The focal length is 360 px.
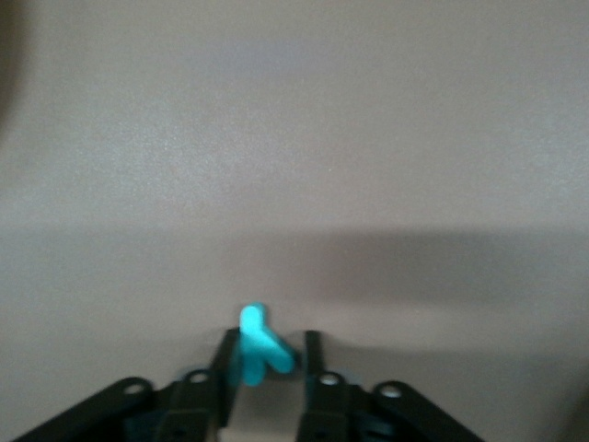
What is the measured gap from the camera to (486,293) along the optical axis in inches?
5.94

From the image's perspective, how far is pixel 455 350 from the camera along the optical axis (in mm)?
153

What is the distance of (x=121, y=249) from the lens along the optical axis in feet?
0.534

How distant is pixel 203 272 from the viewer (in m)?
0.160

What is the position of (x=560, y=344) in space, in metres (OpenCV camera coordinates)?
(0.112, 0.052, 0.149)

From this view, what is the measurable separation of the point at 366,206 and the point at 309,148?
1.38 inches

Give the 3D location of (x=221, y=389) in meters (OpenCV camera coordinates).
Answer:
(-0.028, 0.061, 0.130)

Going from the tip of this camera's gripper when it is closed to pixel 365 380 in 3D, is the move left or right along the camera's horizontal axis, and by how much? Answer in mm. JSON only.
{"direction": "right", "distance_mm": 41}

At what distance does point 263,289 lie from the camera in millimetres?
158

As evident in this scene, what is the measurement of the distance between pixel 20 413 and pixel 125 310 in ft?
0.243

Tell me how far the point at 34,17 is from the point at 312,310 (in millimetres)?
183

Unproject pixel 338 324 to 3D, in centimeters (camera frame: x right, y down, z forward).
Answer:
(1.8, 4.5, 15.6)

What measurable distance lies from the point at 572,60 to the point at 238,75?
13.9cm

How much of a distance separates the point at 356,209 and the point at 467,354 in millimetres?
79

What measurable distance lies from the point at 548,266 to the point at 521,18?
0.103 m

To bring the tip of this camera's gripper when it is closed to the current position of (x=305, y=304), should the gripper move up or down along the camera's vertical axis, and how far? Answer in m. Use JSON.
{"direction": "up", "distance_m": 0.024}

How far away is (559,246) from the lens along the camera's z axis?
0.148 meters

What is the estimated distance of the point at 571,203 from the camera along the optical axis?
0.482ft

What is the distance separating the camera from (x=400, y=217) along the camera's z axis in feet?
0.500

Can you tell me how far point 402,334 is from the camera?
6.08 inches

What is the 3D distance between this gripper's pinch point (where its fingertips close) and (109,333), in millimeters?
77

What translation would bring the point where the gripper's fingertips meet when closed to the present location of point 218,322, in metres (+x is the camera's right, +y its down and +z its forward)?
(-0.025, -0.015, -0.003)
